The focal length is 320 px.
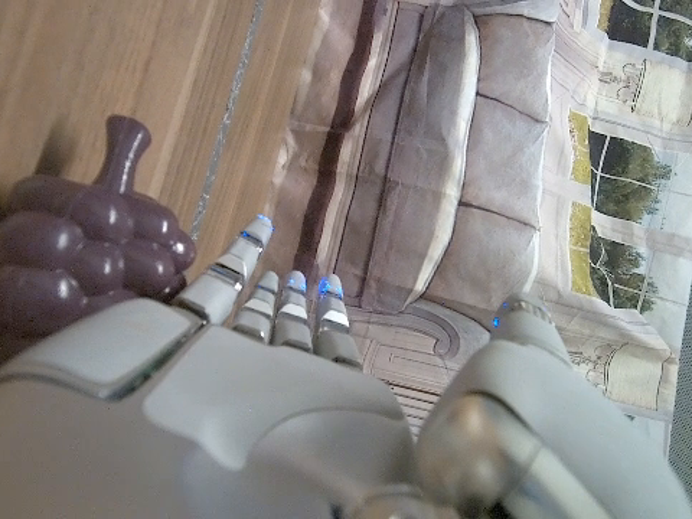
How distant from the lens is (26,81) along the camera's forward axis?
0.343 ft

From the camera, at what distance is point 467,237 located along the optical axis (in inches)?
20.32

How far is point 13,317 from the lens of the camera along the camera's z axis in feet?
0.274

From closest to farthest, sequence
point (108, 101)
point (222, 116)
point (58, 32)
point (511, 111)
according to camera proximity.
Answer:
point (58, 32) → point (108, 101) → point (222, 116) → point (511, 111)

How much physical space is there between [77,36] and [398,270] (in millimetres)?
438

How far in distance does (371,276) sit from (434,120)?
261mm

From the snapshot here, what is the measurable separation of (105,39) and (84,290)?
0.105 m

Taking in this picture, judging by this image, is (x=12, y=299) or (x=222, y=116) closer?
(x=12, y=299)

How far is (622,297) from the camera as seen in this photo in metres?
0.639

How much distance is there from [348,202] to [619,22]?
0.677 meters

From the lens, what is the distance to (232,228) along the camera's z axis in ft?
1.272

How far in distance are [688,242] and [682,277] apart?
0.062m

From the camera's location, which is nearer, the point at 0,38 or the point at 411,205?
the point at 0,38

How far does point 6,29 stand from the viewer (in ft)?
0.313

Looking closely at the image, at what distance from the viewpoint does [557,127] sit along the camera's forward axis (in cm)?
60.6

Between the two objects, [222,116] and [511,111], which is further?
[511,111]

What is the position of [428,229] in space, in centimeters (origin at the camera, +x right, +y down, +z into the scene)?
(12.7, -4.2, 51.1)

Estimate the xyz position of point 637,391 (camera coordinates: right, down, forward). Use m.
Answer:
(0.529, 0.223, 0.614)

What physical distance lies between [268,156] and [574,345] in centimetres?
59.7

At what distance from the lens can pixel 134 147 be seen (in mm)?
114

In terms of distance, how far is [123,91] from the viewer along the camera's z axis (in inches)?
5.94

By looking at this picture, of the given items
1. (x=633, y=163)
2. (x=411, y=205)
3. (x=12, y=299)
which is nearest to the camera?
(x=12, y=299)

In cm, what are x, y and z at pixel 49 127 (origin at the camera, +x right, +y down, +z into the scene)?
(-11.2, -4.6, 11.6)
